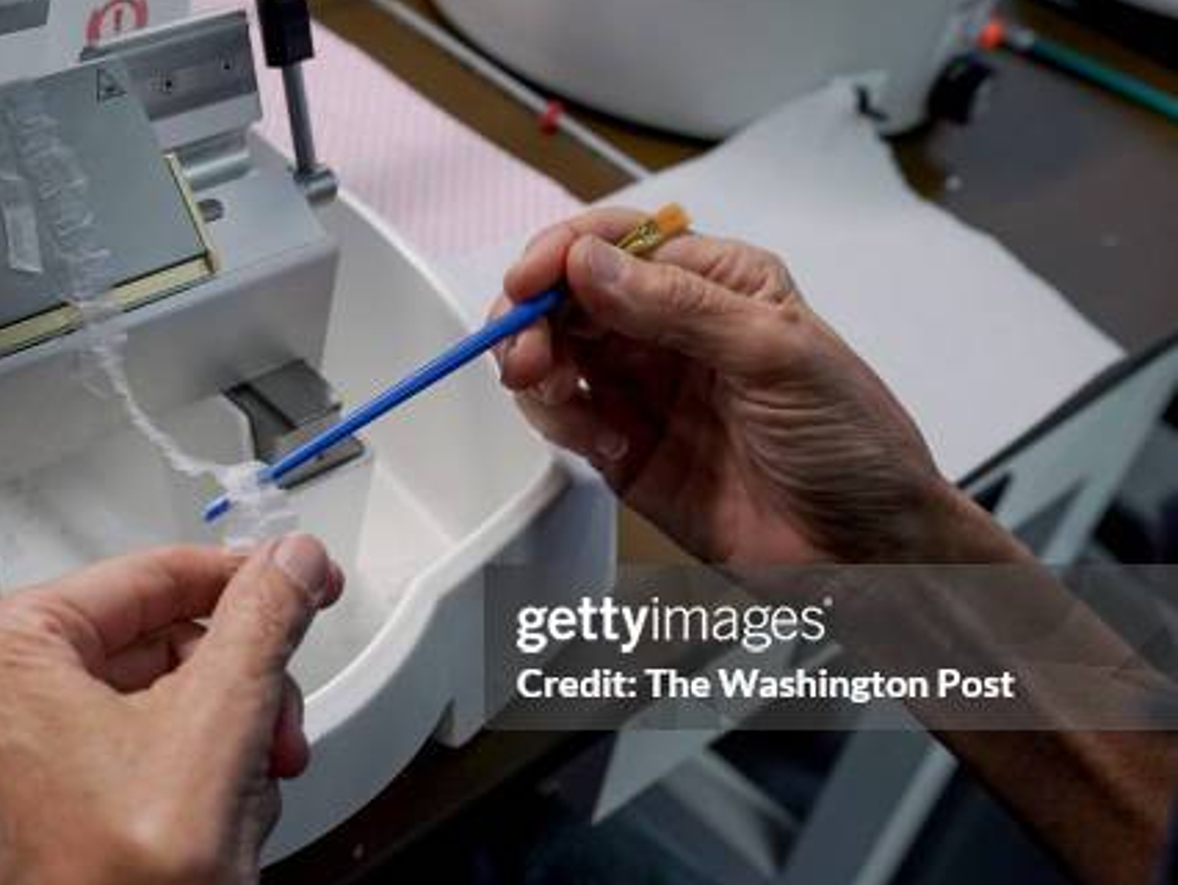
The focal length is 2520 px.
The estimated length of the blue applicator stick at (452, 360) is 148 millimetres.
